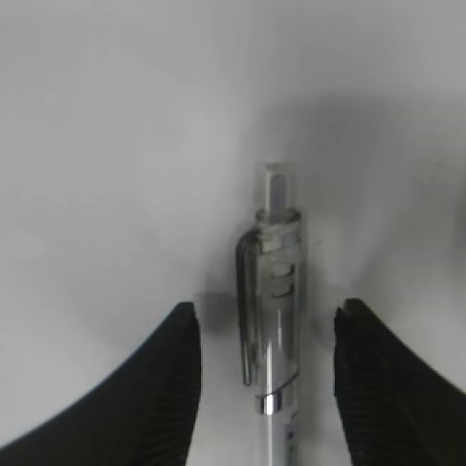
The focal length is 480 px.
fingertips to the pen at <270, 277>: 1.4 centimetres
